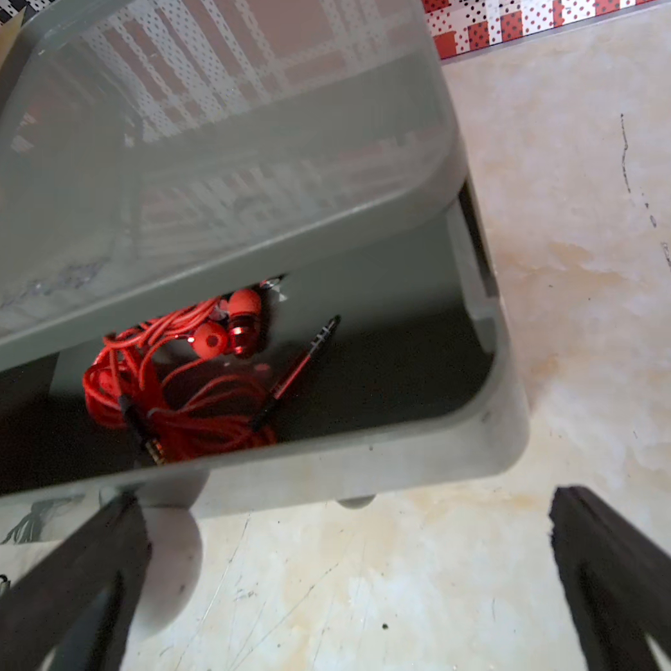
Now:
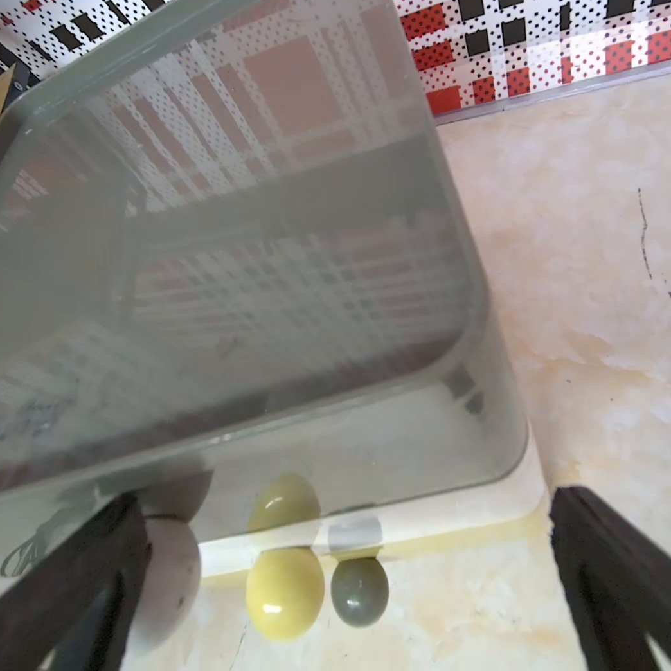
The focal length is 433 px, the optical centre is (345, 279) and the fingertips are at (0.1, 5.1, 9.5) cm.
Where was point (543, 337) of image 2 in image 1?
[528, 250]
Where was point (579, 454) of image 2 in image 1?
[557, 347]
